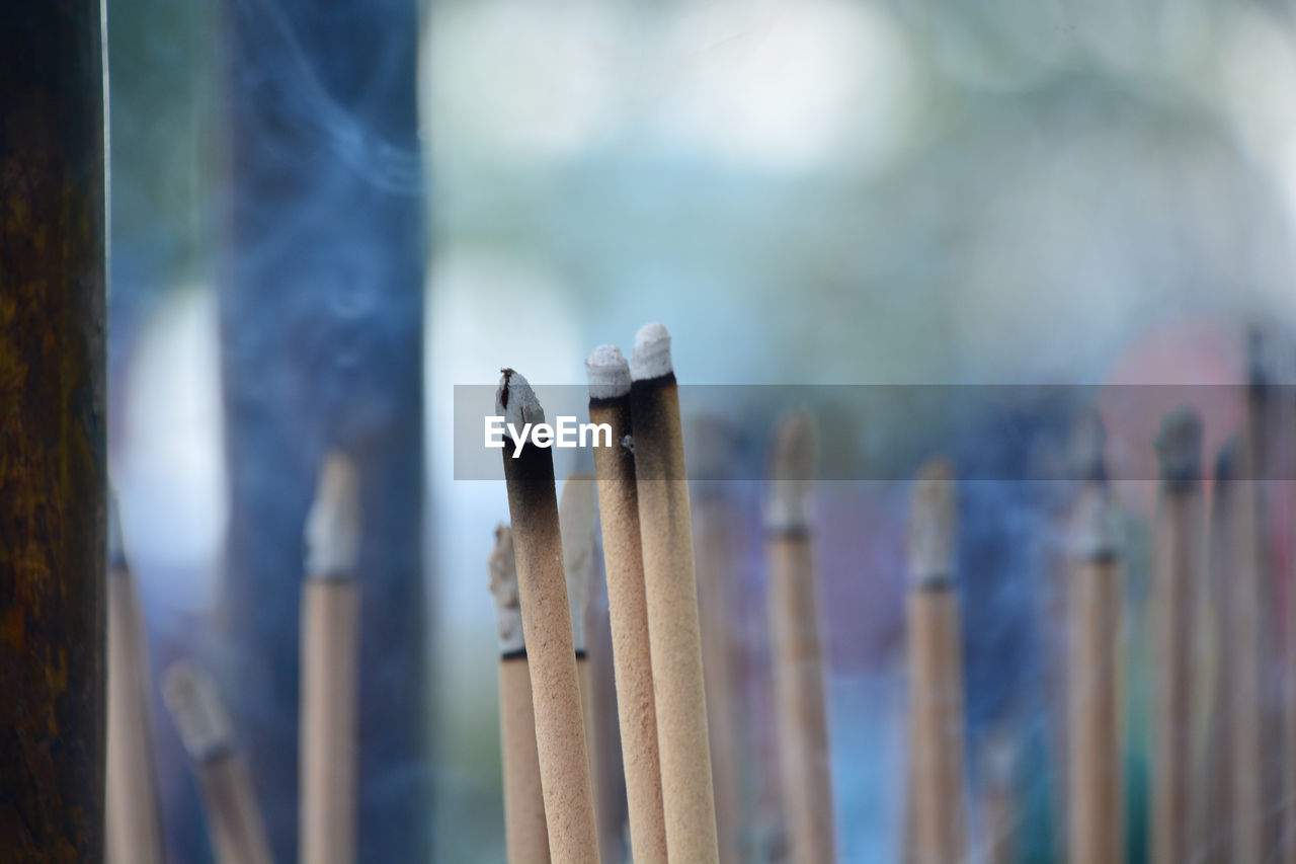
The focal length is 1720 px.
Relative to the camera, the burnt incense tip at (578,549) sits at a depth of 21.0 centimeters.
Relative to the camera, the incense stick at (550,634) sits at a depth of 15.4 centimeters.
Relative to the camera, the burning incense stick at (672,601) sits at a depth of 15.4 centimeters.
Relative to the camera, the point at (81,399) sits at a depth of 16.8 centimeters.
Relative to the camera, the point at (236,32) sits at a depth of 29.5 centimeters.
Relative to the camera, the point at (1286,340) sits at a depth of 30.9 centimeters.
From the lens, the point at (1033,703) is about 29.6 centimeters away.
